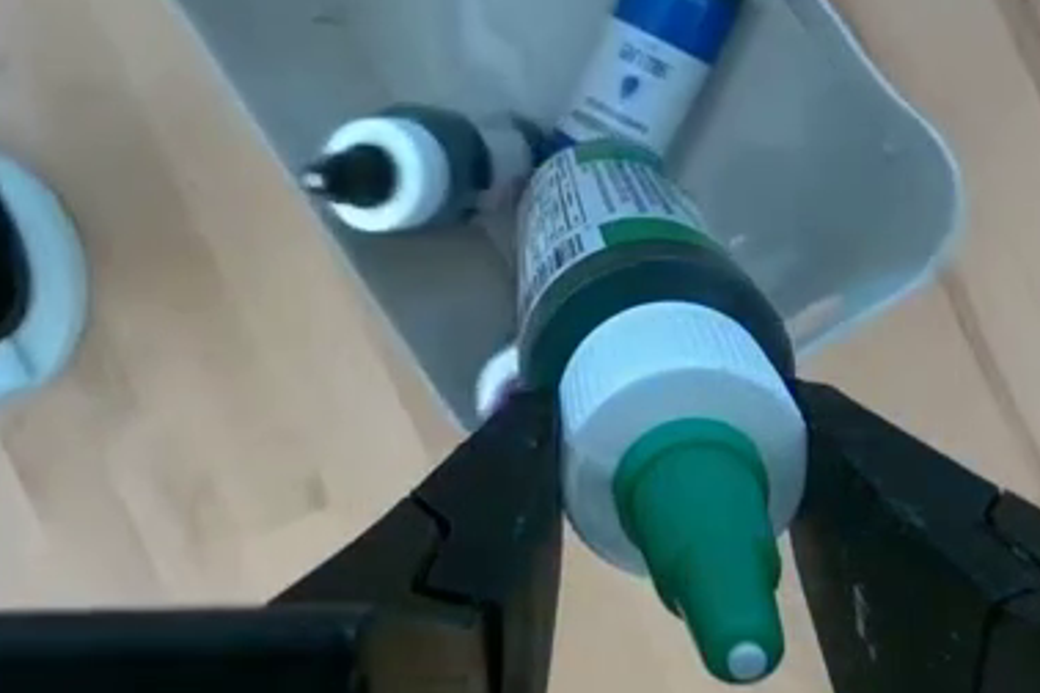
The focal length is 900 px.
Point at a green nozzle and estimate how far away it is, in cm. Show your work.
Pixel: (689, 482)
Edges: (659, 427), (777, 663)
Span in the image = √((777 - 659)² + (663 - 427)²) = 264 px
Physical span ≈ 2.4 cm
Distance from the camera = focal length × physical span / span in the image = 900 × 2.4 / 264 = 8.2 cm
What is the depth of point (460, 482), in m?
0.078
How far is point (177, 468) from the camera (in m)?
0.359
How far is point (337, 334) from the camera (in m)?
0.331
